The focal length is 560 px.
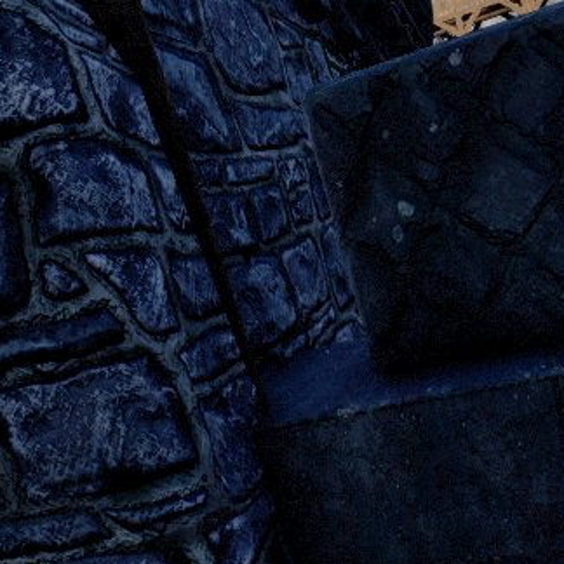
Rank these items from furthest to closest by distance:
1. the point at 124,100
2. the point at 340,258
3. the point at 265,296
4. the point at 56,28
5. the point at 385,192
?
1. the point at 340,258
2. the point at 265,296
3. the point at 385,192
4. the point at 124,100
5. the point at 56,28

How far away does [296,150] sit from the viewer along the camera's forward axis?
3397mm

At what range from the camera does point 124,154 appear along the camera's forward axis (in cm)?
158

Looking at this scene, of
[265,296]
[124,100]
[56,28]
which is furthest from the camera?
[265,296]

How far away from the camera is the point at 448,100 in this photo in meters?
1.64

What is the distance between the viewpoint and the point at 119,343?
1536 mm

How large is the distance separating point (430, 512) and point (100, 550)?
0.94 m

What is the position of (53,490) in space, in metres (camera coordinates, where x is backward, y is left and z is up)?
(-1.69, 0.61, -0.58)

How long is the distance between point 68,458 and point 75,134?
857 mm

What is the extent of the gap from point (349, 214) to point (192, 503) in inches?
38.4

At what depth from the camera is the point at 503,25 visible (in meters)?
1.57

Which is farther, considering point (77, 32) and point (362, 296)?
point (362, 296)

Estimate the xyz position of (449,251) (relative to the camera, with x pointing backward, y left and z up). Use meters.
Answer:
(-1.72, -0.55, 0.10)

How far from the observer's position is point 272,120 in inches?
124

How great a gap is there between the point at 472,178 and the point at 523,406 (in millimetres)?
706

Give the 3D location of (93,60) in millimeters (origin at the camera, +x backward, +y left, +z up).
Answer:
(-1577, 467, 575)

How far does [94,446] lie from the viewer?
5.26 ft

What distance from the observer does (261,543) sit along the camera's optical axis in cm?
170

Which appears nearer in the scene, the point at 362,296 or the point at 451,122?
the point at 451,122

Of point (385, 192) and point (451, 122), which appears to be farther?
point (385, 192)

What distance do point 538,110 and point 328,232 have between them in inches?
81.8

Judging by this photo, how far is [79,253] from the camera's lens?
5.00 feet

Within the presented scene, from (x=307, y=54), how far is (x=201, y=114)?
1.94m
